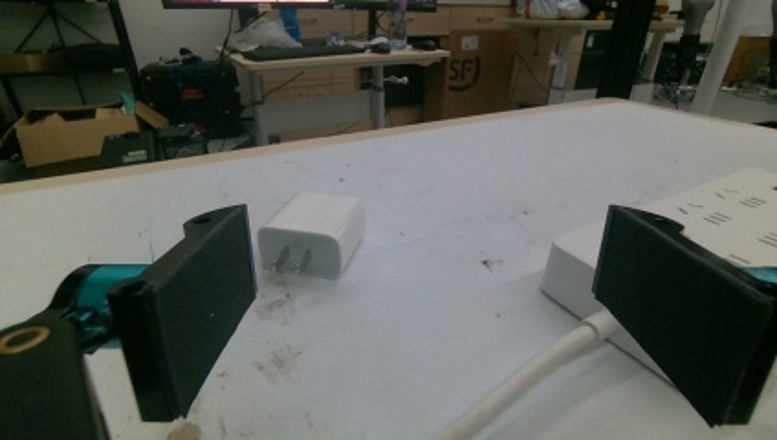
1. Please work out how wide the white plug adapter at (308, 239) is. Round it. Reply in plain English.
Looks like 6 cm.
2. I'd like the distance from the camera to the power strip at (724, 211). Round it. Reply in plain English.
That's 23 cm.
